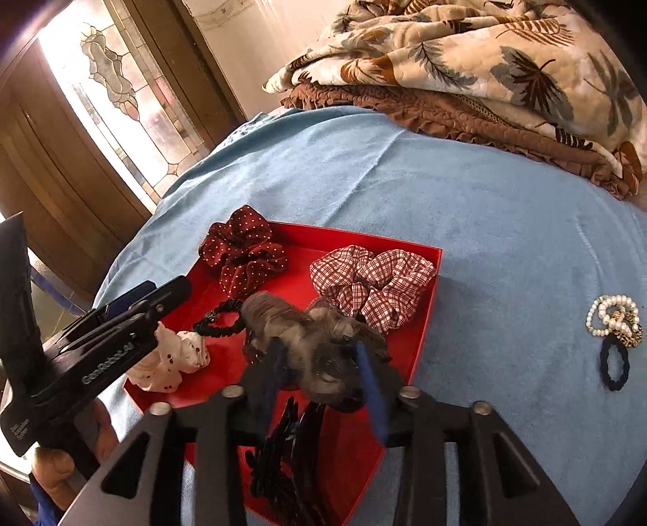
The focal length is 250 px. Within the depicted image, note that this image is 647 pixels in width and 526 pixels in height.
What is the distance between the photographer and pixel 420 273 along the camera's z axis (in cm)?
16.8

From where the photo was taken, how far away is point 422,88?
297 millimetres

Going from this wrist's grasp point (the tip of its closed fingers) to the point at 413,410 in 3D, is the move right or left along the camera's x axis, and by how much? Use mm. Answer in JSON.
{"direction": "right", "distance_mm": 29}

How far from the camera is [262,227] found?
24.7 cm

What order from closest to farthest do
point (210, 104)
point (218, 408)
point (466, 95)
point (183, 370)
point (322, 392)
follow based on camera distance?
point (218, 408), point (322, 392), point (183, 370), point (466, 95), point (210, 104)

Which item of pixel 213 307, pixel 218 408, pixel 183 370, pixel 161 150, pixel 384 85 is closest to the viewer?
pixel 218 408

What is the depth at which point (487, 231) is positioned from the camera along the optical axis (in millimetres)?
216

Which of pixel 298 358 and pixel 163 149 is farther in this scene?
pixel 163 149

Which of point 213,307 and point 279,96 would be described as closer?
point 213,307

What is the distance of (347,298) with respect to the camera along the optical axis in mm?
183

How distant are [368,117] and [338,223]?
0.278 m

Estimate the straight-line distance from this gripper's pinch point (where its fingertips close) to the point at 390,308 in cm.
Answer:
6.9

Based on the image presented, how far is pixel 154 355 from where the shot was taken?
0.577 ft

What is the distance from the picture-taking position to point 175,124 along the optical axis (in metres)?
0.702

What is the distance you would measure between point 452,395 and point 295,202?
28.9 cm

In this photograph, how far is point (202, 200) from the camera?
422 mm

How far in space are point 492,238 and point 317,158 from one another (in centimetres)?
29.9

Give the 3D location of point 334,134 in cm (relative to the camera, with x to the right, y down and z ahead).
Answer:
(2.9, -27.2, 40.9)

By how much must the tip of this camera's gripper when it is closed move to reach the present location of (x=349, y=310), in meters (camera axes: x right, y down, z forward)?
(0.021, -0.014, 0.051)

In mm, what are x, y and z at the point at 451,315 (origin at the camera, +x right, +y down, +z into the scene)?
(110, 30, 184)

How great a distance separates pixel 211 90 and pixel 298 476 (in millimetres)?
1193

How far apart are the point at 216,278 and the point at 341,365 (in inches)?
7.98

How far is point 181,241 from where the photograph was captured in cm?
36.0

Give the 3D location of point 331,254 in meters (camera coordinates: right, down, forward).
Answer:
(0.010, -0.021, 0.210)

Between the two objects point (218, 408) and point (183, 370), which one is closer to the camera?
point (218, 408)

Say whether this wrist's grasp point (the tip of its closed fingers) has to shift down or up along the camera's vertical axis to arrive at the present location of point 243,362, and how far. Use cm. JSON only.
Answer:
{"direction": "down", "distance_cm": 3.6}

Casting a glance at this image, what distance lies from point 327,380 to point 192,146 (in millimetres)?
1046
